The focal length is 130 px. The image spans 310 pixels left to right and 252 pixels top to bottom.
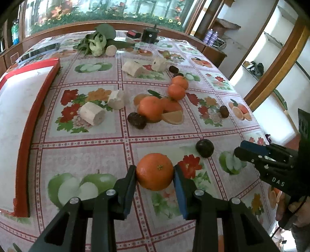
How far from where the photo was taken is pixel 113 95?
0.166 metres

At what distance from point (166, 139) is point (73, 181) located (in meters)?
0.133

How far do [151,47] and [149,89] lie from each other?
0.283 meters

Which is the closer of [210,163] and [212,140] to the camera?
[210,163]

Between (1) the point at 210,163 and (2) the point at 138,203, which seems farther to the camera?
(1) the point at 210,163

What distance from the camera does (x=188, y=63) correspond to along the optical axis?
38.1 cm

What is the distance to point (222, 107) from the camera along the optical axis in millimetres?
251

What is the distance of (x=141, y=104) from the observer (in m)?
0.170

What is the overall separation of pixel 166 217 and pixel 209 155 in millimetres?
106

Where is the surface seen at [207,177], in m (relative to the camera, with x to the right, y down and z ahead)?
(0.075, 0.071, 0.157)

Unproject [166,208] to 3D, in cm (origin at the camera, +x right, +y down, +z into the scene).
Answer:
(1.3, 9.1, 11.8)

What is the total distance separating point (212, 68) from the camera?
1.332 feet

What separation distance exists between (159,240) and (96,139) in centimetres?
14.1

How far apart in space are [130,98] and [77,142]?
0.111 m

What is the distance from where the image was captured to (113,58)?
27.4 cm

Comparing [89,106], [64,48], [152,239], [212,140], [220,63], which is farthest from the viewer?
[220,63]

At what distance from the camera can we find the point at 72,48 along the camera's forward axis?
0.916ft

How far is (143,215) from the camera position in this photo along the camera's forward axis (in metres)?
0.107

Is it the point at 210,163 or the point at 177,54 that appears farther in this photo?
the point at 177,54

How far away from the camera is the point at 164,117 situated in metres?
0.199

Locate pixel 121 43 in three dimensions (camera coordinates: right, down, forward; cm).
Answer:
(-10.5, -26.8, 33.0)

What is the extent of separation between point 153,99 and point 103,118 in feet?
0.238

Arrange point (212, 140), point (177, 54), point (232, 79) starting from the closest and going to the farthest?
point (212, 140), point (177, 54), point (232, 79)
